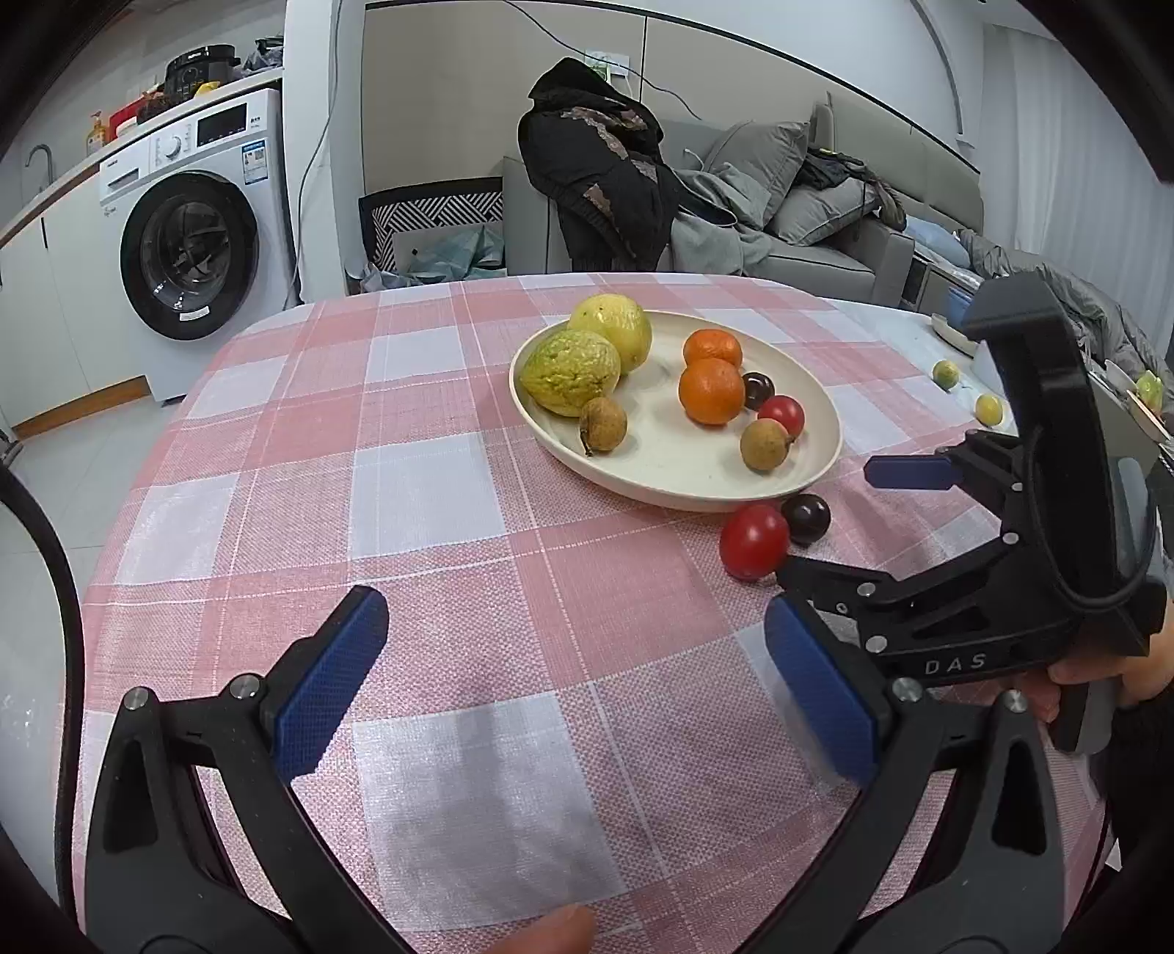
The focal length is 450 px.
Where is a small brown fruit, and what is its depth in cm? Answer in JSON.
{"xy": [601, 422], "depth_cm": 22.6}
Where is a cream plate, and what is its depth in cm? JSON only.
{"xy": [674, 461], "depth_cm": 23.6}
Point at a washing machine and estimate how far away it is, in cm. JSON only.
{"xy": [218, 233], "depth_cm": 84.6}
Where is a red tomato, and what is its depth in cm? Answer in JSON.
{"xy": [756, 538], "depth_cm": 17.4}
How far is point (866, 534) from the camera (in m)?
0.203
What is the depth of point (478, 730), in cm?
13.1
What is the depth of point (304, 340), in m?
0.344
